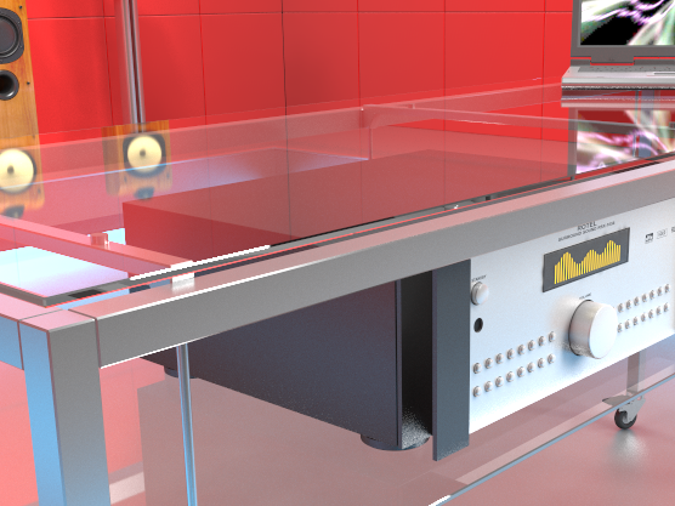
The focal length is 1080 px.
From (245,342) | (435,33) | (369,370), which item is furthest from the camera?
(435,33)

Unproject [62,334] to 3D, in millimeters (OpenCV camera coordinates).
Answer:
(-124, 37, 489)

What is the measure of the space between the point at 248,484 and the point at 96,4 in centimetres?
403

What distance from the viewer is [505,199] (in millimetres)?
974

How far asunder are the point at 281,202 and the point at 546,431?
0.31 meters

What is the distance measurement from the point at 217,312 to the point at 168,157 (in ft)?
1.24

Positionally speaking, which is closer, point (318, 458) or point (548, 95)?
point (318, 458)

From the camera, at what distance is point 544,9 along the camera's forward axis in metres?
4.20

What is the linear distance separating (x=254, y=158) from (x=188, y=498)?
364 mm

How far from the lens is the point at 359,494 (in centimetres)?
75

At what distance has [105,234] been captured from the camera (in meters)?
0.61

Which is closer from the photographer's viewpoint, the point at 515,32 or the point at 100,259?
the point at 100,259

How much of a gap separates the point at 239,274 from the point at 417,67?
423cm

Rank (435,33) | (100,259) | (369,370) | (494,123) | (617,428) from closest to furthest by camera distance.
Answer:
(100,259) < (369,370) < (494,123) < (617,428) < (435,33)

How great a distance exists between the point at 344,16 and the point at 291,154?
4165 millimetres

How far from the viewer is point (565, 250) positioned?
87cm

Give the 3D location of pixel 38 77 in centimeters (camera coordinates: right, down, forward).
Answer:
(-118, -70, 436)

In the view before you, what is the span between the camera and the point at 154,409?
3.02 ft

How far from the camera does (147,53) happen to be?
4.71 m

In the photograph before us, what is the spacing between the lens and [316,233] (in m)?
0.60

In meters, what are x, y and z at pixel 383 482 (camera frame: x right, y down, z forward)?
(0.03, 0.16, 0.77)

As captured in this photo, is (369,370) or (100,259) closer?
(100,259)

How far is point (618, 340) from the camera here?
955 mm
